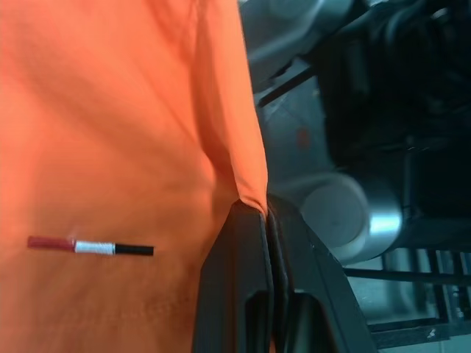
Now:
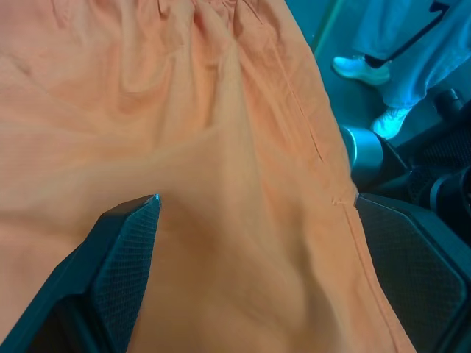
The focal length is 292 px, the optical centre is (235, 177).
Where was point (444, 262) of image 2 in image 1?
on the gripper
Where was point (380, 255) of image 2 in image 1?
on the gripper
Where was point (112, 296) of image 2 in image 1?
on the gripper
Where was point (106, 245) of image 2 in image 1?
on the gripper
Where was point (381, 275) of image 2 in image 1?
on the gripper
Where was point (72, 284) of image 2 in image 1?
on the gripper
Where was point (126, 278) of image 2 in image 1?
on the gripper
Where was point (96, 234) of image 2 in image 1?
on the gripper
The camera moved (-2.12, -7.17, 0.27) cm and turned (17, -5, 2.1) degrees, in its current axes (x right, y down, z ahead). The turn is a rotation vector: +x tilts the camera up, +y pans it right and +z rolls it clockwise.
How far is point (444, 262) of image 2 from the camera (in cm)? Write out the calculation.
Same point in image 1: it moves with the camera, so can't triangulate
Depth by eye ≈ 6.3 cm
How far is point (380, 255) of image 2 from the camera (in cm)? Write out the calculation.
Same point in image 1: it moves with the camera, so can't triangulate
Depth by eye ≈ 8.9 cm
